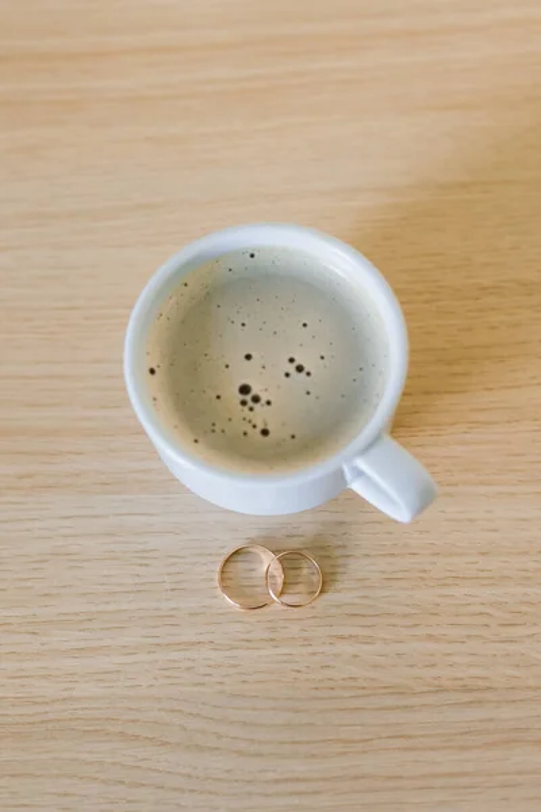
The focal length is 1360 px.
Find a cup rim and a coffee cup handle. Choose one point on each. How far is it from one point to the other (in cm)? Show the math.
Cup rim: pixel (242, 242), depth ≈ 43.3 cm
Coffee cup handle: pixel (391, 479), depth ≈ 39.1 cm
Offset in the image plane ≈ 8.5 cm
Depth offset = 43.3 − 39.1 = 4.2 cm
Total distance = √(offset in the image plane² + depth offset²) = √(8.5² + 4.2²) = 9.5 cm
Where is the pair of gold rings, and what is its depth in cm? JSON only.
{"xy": [268, 581], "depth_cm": 43.8}
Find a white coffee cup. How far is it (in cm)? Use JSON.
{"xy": [327, 475], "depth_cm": 39.7}
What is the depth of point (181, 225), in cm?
47.3
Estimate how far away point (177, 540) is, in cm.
44.4
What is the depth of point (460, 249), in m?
0.467
